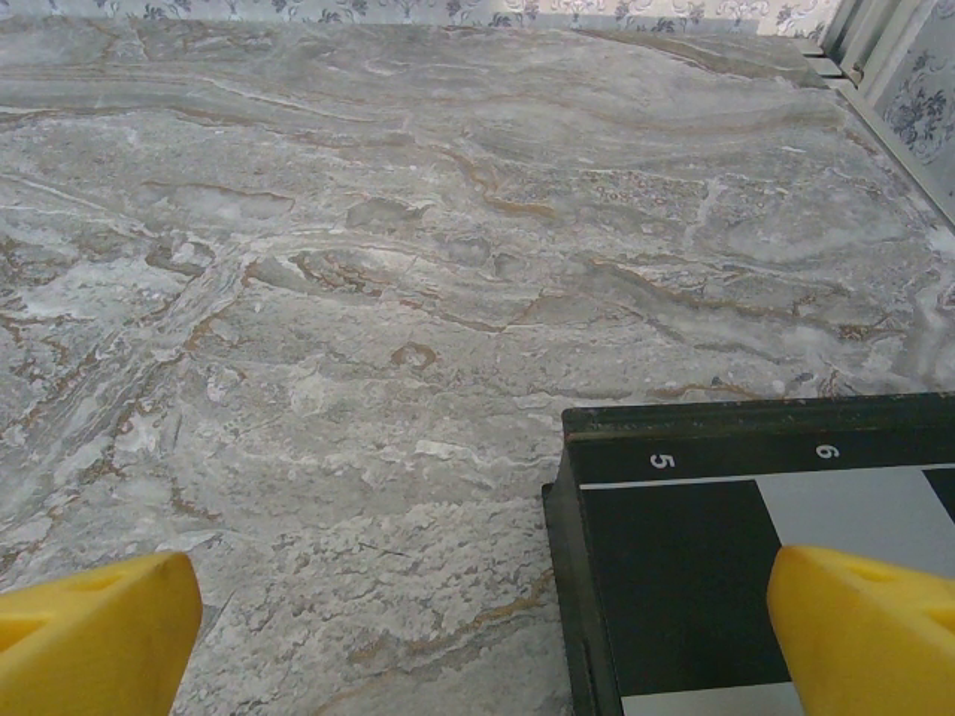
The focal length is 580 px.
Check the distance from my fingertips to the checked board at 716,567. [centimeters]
Distance is 5.2 cm.

